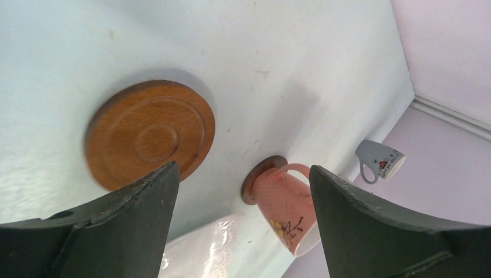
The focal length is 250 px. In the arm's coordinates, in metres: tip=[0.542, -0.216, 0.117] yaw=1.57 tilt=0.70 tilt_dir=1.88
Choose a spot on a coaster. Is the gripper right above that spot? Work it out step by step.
Coaster: pixel (248, 189)
Where the gripper would land: (174, 106)
Error right in the image ≈ 0.082 m
Error up in the image ≈ -0.170 m
Image right, in the arm's axes = (cos(yaw), sin(yaw)) = (cos(1.57), sin(1.57)) = (0.001, 1.000)
Image up, in the arm's axes = (-sin(yaw), cos(yaw)) = (-1.000, 0.001)
Move = error right × image right + error up × image up = 0.082 × (0.001, 1.000) + (-0.170) × (-1.000, 0.001) = (0.170, 0.082) m
Goal = tip + move = (0.542, -0.216) + (0.170, 0.082) = (0.712, -0.134) m
Length of the move = √(0.170² + 0.082²) = 0.189 m
Lined up (within 0.02 m)? 0.189 ≥ 0.02, so no
